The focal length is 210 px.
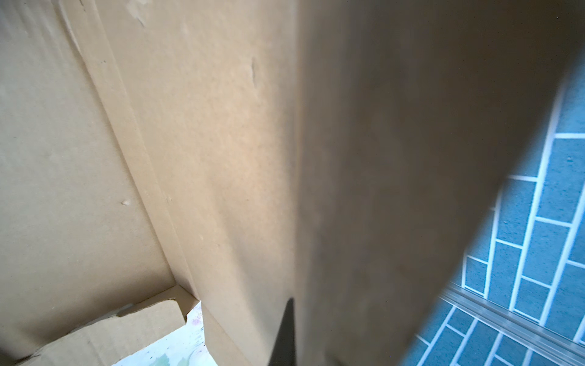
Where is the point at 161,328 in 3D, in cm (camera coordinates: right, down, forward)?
(-15.2, 14.3, 22.9)

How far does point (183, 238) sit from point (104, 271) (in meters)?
0.11

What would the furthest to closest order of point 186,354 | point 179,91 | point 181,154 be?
point 186,354
point 181,154
point 179,91

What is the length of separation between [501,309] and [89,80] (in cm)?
74.6

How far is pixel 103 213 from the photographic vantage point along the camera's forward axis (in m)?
0.20

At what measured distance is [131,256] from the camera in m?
0.22

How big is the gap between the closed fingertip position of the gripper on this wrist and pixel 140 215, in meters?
0.21

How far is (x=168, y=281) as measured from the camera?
254 millimetres

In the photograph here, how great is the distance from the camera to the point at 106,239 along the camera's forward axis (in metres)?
0.20

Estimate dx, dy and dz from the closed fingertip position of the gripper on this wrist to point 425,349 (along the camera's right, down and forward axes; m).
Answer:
(0.281, 0.273, 0.355)

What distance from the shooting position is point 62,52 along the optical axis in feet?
0.53

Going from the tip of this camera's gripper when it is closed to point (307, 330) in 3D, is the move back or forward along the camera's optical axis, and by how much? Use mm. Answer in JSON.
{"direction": "back", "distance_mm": 23}

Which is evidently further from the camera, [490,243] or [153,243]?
[490,243]

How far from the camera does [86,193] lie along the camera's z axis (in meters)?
0.19

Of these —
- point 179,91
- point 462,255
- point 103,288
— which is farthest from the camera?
point 103,288

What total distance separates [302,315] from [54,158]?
0.765ft

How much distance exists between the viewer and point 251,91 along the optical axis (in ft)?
0.23

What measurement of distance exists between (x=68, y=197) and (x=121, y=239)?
55 mm

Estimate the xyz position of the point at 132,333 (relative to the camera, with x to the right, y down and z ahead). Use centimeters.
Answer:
(-17.3, 13.9, 21.6)

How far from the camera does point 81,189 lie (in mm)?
185

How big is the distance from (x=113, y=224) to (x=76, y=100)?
0.11 m

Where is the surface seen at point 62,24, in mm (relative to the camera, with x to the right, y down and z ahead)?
(-176, -117, 155)

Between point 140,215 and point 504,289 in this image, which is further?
point 504,289

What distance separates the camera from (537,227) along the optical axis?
0.33m

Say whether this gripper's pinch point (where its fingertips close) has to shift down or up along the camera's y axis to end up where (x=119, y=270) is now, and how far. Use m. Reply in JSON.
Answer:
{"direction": "down", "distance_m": 0.027}

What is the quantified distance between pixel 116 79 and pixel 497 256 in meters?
0.61

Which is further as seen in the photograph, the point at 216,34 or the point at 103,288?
the point at 103,288
